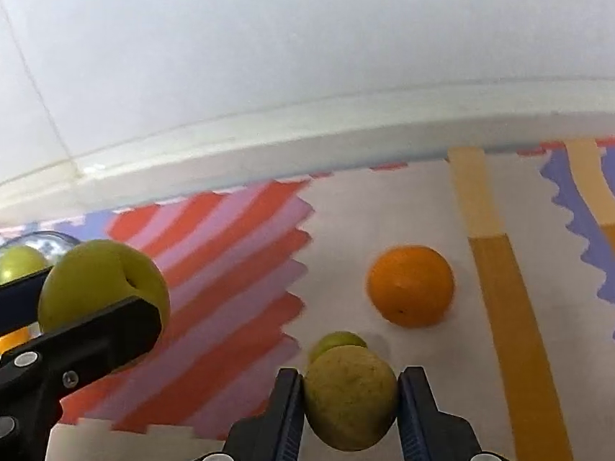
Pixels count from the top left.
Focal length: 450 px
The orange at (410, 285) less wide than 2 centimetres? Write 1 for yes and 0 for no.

0

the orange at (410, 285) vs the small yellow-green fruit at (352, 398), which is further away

The orange

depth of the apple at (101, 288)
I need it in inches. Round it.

5 inches

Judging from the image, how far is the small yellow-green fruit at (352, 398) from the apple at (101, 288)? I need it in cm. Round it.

9 centimetres

